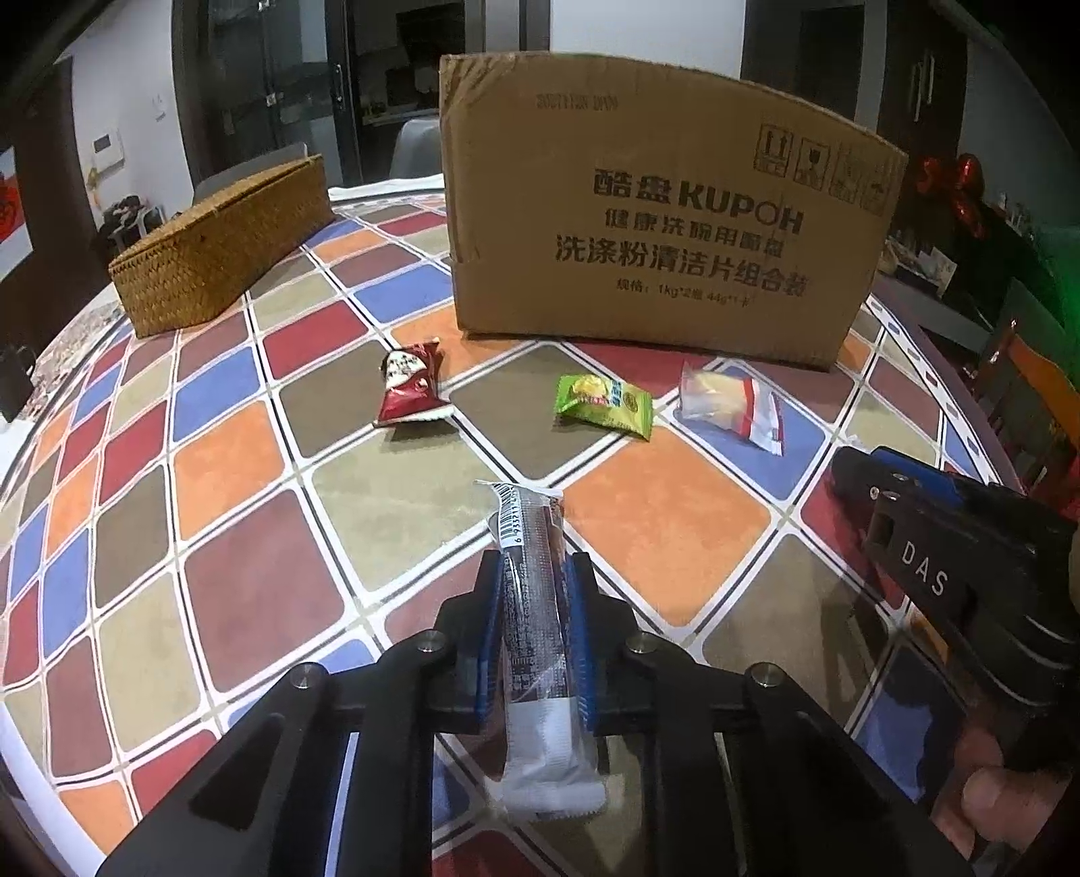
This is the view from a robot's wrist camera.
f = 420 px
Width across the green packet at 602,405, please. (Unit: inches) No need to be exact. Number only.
1
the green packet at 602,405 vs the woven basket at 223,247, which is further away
woven basket
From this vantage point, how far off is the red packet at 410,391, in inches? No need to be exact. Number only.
7
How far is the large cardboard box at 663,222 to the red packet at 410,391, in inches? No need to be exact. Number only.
5
